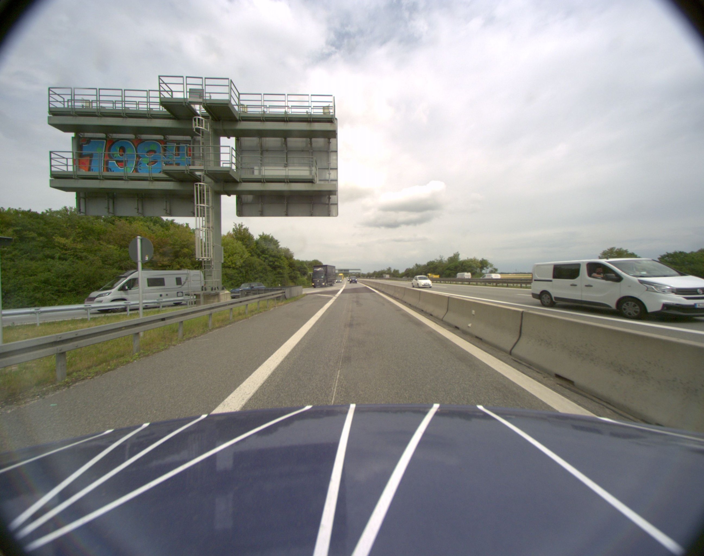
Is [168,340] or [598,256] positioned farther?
[598,256]

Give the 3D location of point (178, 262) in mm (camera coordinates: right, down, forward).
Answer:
(-19149, -2050, 27045)

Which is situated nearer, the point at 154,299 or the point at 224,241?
the point at 154,299

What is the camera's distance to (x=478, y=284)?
34.2m

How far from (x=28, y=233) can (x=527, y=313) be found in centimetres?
3335

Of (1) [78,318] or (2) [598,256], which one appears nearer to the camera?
(1) [78,318]

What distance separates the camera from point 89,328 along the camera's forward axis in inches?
376

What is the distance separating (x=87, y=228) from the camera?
22362 millimetres

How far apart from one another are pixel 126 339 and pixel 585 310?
13.5 metres

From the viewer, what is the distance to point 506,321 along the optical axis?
4.85 meters

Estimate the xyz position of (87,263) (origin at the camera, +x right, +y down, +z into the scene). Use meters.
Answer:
(-21.66, -1.40, 20.13)

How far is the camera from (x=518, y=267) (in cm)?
1230

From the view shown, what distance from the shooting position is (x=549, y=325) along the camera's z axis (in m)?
7.60

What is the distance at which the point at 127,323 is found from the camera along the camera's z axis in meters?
10.0

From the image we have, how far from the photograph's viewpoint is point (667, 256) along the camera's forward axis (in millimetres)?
66587

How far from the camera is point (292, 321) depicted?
951 cm

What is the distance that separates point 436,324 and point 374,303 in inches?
262

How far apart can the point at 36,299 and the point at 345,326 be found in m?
22.7

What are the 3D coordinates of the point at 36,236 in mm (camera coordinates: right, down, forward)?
(-24152, -3350, 18833)

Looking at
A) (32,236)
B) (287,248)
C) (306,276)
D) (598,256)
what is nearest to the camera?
(32,236)

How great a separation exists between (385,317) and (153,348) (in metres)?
7.31

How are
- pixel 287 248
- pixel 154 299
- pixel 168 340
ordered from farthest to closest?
pixel 287 248 > pixel 154 299 > pixel 168 340

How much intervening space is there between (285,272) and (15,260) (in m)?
29.6
